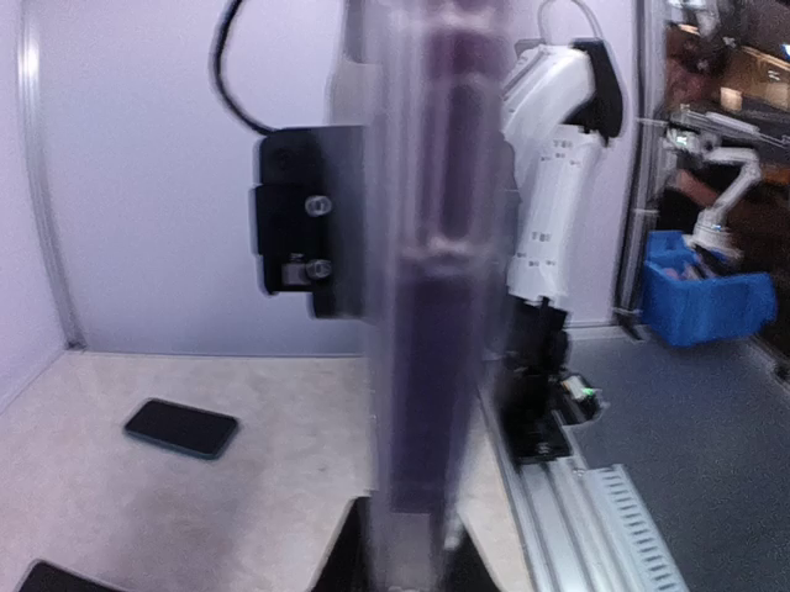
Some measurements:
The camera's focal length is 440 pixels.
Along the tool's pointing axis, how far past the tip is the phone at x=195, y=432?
28.0 centimeters

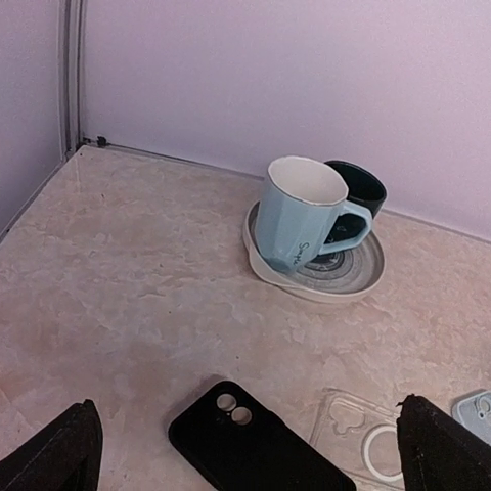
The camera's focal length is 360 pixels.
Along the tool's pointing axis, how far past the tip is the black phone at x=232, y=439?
10.5 centimeters

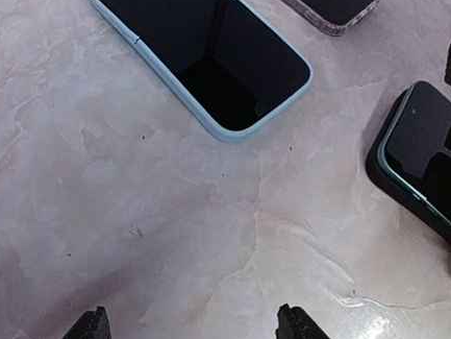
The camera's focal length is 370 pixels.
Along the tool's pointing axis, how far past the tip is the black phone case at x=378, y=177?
9.7 centimeters

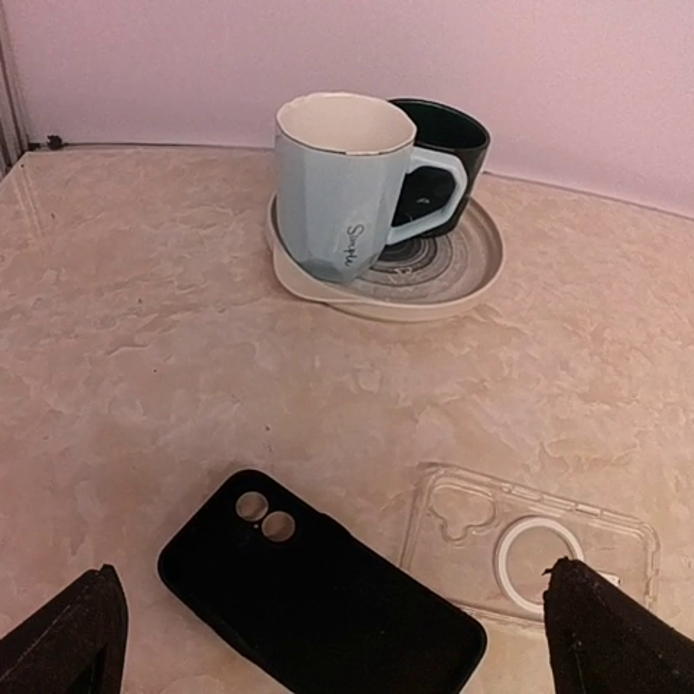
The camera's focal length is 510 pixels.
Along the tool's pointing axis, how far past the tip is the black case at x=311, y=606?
8.0 centimeters

